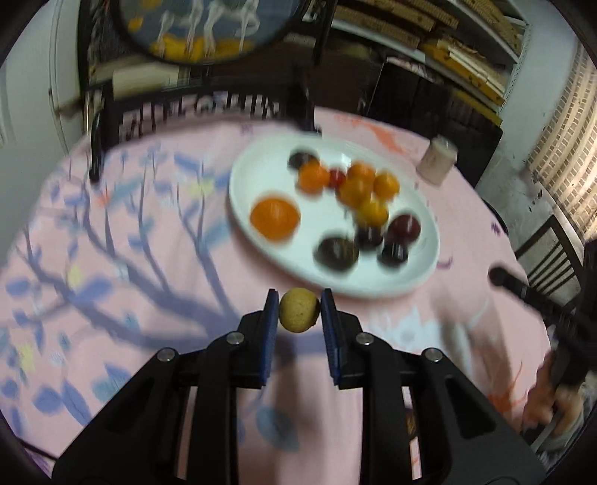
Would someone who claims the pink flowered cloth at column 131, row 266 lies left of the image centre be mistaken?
no
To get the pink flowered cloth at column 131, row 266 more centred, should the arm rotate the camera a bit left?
yes
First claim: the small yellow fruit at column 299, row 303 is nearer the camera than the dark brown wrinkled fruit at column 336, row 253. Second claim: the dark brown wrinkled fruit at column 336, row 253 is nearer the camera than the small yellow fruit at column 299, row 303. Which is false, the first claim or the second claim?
the second claim
